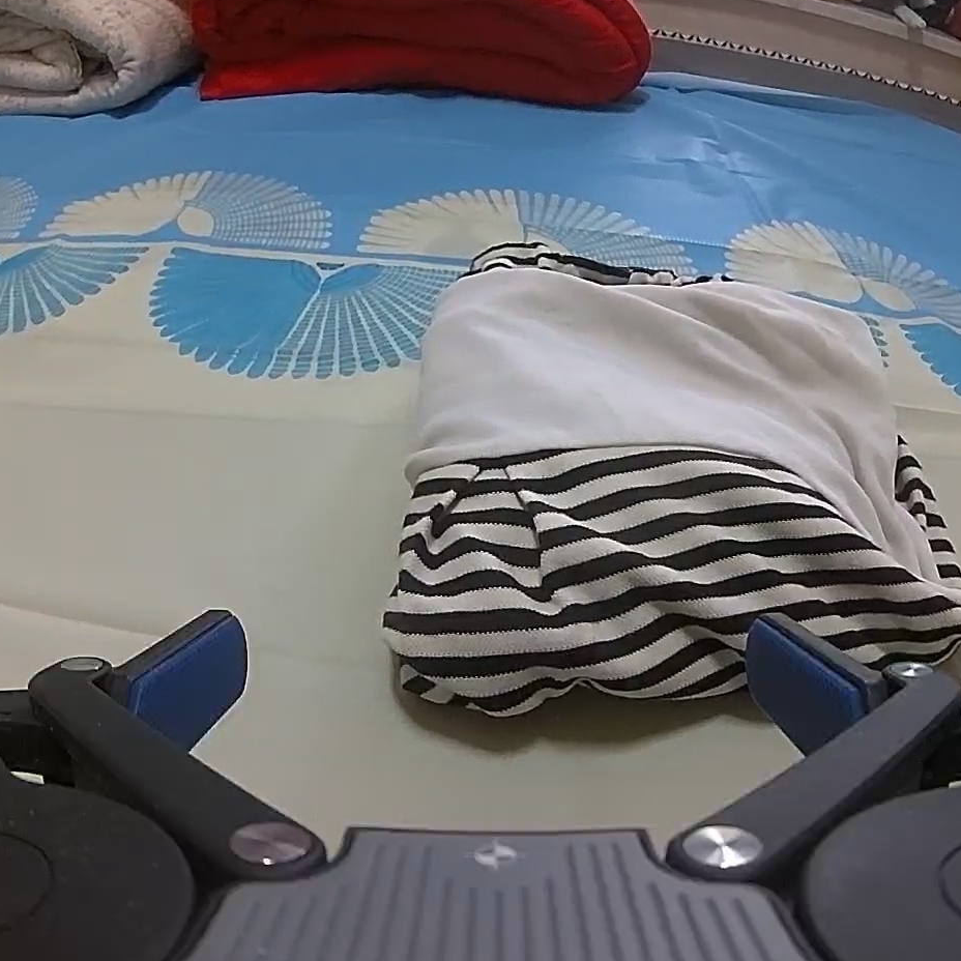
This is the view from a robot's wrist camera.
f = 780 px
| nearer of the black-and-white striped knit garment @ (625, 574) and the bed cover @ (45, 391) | the black-and-white striped knit garment |
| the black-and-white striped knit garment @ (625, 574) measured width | 10.5 cm |
